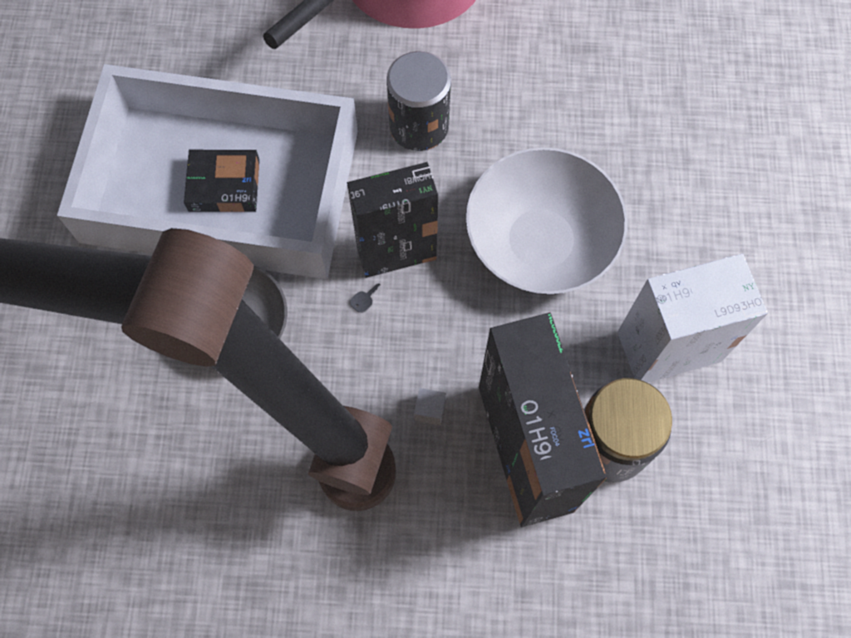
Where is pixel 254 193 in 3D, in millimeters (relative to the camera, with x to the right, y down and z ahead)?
(-203, -148, 1176)

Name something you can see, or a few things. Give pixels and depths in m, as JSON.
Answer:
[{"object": "bowl", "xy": [547, 220], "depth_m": 1.185}]

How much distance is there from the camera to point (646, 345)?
104.5 centimetres

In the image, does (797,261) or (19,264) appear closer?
(19,264)

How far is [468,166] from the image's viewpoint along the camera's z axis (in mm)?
1214

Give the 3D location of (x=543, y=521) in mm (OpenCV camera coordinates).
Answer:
(127, 218, 1067)

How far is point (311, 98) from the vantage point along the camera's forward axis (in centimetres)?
115.9

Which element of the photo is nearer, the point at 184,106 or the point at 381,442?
the point at 381,442

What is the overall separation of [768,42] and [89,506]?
99.9cm

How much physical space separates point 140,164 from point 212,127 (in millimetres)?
99

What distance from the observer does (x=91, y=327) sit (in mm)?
1143

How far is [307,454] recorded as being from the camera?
1094 mm

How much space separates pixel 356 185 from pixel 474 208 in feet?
0.60

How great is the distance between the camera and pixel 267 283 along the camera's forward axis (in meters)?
1.14

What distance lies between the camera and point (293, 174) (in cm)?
120.6

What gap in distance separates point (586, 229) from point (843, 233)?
30.8 cm

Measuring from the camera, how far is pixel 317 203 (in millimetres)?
1193

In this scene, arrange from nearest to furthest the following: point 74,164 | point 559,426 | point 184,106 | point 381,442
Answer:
1. point 559,426
2. point 381,442
3. point 74,164
4. point 184,106
